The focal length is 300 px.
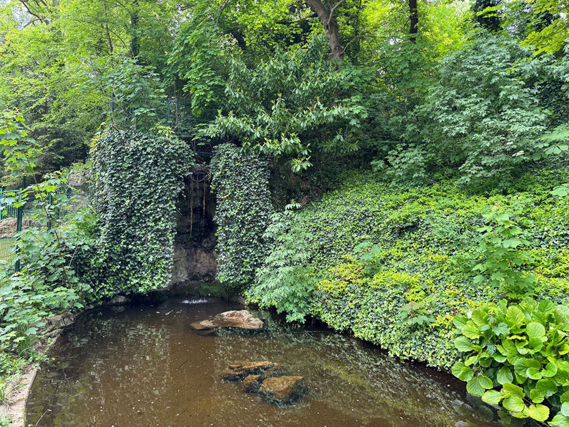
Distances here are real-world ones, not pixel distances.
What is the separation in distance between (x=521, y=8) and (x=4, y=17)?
2021 cm

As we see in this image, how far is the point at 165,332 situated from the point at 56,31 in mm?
11991

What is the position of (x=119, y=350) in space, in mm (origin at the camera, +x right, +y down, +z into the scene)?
(-2923, 2422, 5328)

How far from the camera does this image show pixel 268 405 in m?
3.84

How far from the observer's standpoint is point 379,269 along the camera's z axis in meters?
5.89

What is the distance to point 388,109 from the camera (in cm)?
905

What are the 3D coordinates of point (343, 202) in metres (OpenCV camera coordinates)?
(1.53, -0.28, 7.79)

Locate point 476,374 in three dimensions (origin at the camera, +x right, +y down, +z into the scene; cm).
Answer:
(243, 204, 381)

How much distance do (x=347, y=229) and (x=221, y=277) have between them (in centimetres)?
337

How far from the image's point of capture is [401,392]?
13.5 ft

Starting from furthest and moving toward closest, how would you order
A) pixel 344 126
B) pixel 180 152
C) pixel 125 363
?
1. pixel 344 126
2. pixel 180 152
3. pixel 125 363

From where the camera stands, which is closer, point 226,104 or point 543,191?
point 543,191

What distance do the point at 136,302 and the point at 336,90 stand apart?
331 inches

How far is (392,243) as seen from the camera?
6281mm

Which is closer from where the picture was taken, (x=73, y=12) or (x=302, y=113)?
(x=302, y=113)

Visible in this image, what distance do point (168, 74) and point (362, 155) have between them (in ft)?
21.8

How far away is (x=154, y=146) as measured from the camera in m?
7.33

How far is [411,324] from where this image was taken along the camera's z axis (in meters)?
4.72

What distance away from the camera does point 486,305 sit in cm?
426

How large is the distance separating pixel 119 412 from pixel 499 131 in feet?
26.3

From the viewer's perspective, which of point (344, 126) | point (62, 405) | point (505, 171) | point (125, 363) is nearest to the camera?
point (62, 405)

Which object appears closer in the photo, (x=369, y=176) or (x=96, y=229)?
(x=96, y=229)

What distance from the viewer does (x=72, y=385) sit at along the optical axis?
4168 millimetres
